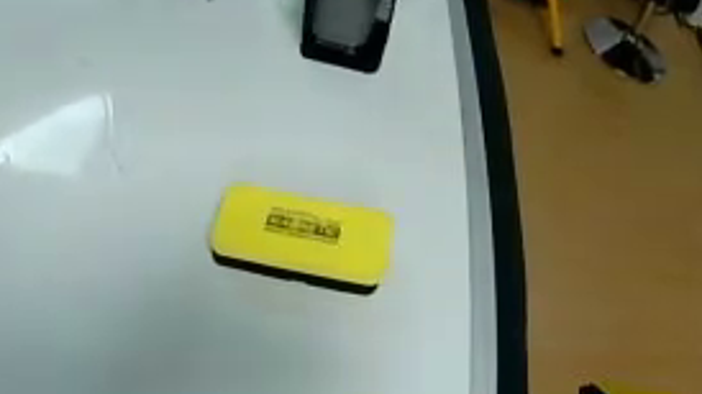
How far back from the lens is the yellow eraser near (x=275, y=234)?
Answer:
0.330 m
